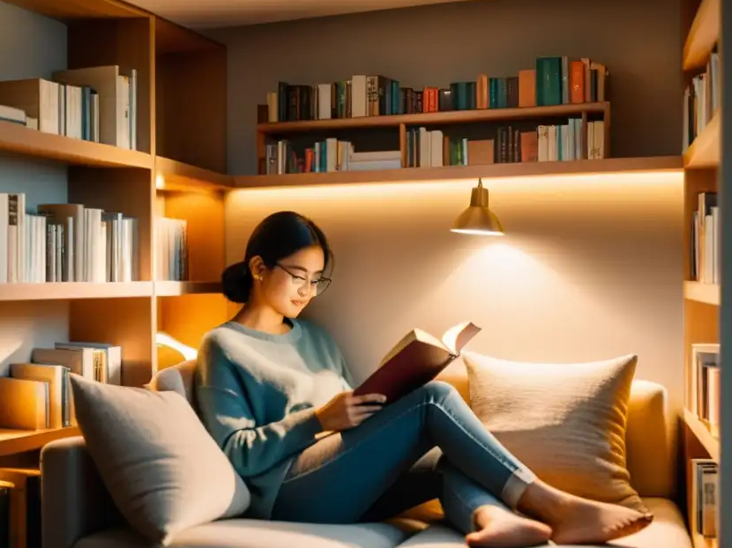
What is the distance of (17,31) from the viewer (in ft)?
11.9

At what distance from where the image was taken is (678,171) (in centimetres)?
363

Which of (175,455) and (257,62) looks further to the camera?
(257,62)

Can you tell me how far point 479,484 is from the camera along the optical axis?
295 centimetres

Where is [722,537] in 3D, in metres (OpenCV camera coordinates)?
(0.89, 0.66, 2.40)

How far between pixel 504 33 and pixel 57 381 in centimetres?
222

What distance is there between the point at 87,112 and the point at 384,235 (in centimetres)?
130

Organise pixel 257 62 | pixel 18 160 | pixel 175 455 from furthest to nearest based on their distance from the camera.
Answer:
pixel 257 62 > pixel 18 160 > pixel 175 455

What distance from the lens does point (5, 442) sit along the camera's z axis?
3057mm

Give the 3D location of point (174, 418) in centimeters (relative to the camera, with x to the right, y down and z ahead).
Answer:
(-58, 44, 290)

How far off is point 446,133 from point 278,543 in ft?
6.58

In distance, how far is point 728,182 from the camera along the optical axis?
2.35 metres

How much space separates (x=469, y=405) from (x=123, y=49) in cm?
191

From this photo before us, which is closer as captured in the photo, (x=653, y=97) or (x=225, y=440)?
(x=225, y=440)

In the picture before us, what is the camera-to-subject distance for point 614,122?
3.77m

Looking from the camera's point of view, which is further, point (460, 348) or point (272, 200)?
point (272, 200)

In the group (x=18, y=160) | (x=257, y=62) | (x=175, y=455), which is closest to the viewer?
(x=175, y=455)

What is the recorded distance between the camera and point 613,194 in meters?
3.75

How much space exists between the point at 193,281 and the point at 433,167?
3.85ft

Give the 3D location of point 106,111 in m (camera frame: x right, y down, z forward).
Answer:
(-0.96, -0.60, 3.56)

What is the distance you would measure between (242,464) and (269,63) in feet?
6.56

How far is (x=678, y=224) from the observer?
3682 millimetres

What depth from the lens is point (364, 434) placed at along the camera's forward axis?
299 centimetres
